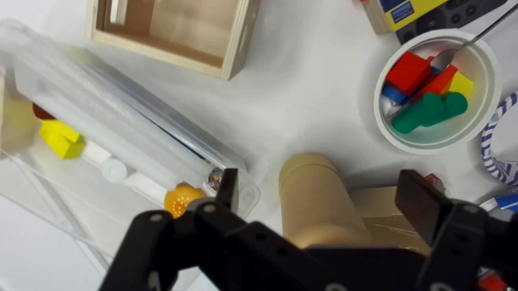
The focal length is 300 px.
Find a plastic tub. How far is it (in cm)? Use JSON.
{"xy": [137, 132], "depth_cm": 33.9}
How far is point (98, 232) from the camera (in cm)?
41.7
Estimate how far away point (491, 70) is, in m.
0.367
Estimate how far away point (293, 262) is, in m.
0.080
